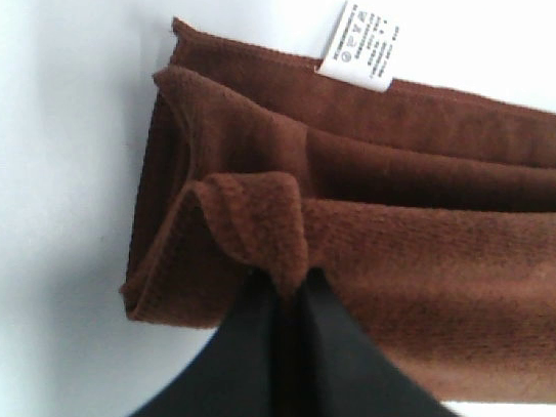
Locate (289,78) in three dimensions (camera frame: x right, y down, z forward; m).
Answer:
(0.004, -0.046, 0.174)

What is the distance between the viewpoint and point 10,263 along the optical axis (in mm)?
161

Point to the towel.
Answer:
[418,257]

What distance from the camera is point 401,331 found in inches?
5.22

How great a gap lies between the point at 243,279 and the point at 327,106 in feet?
0.27

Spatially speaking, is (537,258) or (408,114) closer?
(537,258)

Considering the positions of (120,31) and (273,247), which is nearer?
(273,247)

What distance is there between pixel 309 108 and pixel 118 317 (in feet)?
0.32

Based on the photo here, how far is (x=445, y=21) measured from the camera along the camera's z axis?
20.1 cm

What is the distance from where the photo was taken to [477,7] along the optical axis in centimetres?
20.5

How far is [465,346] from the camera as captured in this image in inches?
5.41

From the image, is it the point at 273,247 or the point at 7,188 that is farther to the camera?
the point at 7,188

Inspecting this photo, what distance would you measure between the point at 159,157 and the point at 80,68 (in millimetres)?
38

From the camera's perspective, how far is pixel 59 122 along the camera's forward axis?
16.2 cm

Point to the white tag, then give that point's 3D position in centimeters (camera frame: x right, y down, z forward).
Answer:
(364, 45), at (3.3, -6.2, 18.9)

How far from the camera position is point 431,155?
7.47 inches

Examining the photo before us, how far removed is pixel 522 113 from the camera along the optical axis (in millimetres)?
207

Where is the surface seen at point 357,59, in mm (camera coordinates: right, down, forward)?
(30, -56, 188)

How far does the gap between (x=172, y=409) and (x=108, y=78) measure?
12.7 centimetres
